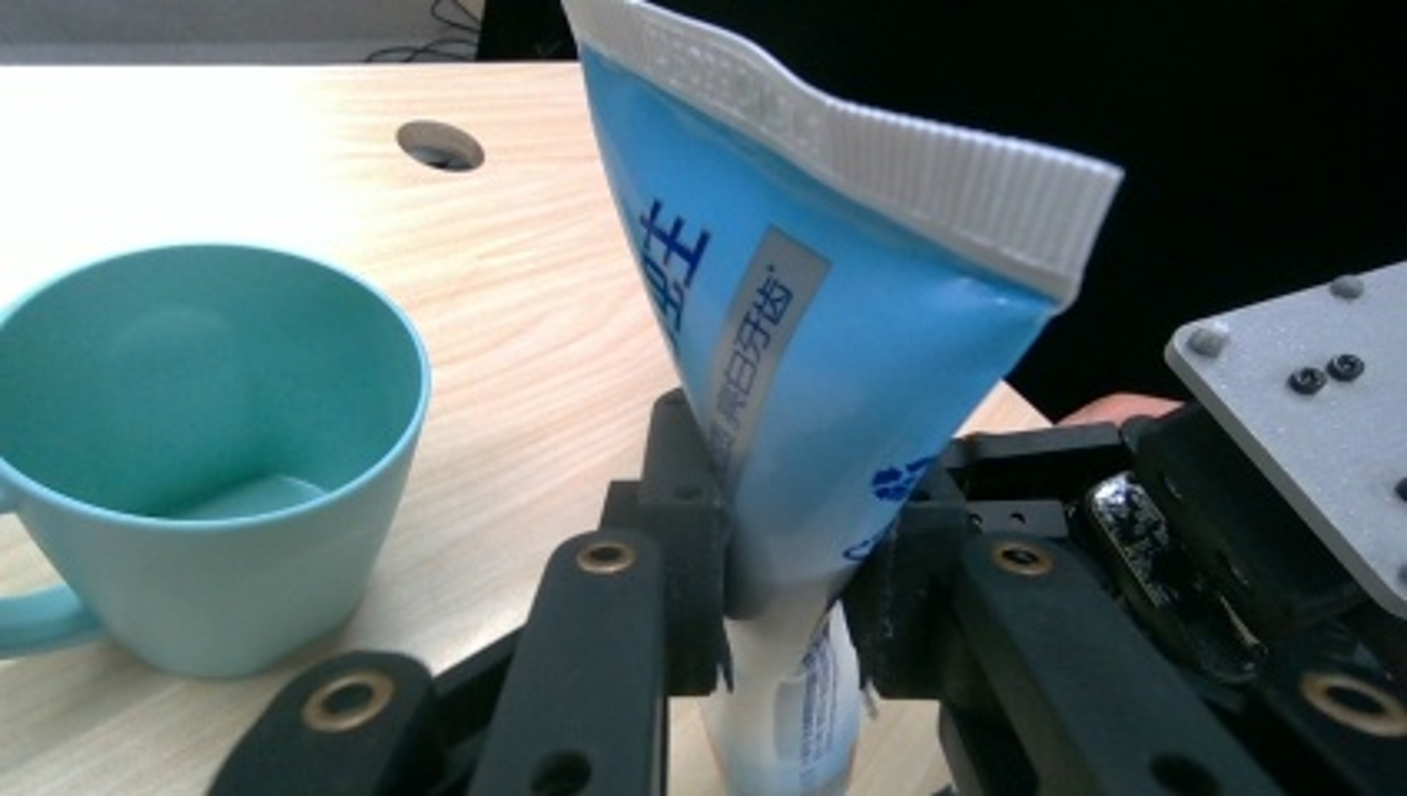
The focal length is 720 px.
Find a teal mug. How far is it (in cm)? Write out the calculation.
Location: (217, 369)
Edge pixels: (215, 247), (215, 674)
Size in the image = 674 - 247 = 427 px
Physical size: about 11.9 cm
Depth = focal length * physical size / size in the image = 720 * 11.9 / 427 = 20.1 cm
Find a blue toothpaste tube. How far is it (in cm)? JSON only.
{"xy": [861, 240], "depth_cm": 6.6}
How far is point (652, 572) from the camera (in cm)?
7.0
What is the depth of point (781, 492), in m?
0.080
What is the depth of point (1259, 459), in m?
0.126
